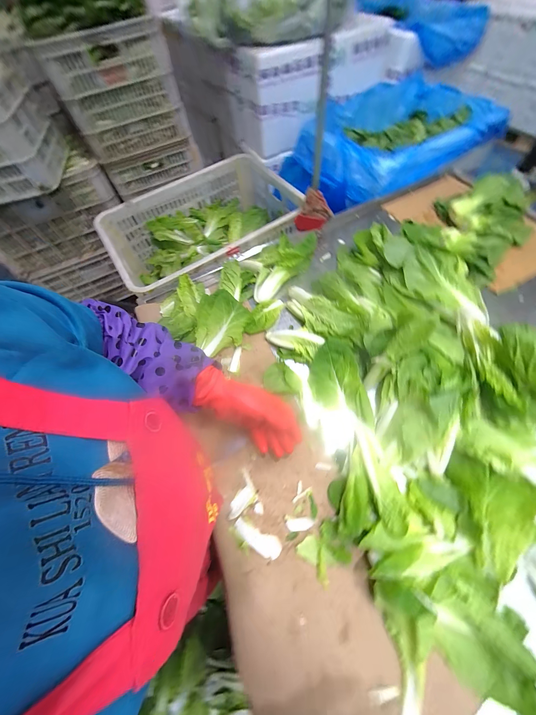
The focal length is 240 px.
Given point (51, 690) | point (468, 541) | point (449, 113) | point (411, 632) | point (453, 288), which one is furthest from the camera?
point (449, 113)

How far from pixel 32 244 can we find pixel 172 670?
62.34 inches

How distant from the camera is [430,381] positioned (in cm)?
42.8

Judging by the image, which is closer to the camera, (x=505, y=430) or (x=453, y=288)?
(x=505, y=430)

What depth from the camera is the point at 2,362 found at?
6.59 inches

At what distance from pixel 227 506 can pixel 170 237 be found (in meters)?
0.881

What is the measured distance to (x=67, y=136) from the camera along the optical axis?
3.262 feet

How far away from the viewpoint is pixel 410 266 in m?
0.520

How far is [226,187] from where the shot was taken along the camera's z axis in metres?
0.944

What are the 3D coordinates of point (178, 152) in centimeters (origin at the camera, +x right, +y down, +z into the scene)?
(-37.8, -87.1, 102.1)

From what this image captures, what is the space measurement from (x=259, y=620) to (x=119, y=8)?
56.07 inches

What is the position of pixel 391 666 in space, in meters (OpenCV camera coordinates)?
(0.162, 0.406, 0.316)

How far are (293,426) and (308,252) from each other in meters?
0.460

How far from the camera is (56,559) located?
5.11 inches

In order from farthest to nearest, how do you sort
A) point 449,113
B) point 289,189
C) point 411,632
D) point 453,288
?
point 449,113 > point 289,189 > point 453,288 > point 411,632

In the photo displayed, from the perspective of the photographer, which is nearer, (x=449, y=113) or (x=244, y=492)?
(x=244, y=492)

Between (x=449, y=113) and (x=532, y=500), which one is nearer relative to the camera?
(x=532, y=500)

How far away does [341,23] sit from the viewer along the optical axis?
794mm

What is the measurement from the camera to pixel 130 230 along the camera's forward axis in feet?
2.815

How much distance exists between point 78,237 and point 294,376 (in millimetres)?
1222

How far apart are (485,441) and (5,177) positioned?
1.421 metres

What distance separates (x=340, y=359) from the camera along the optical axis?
49.8 centimetres

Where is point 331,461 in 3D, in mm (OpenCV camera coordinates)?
(112, 183, 424)
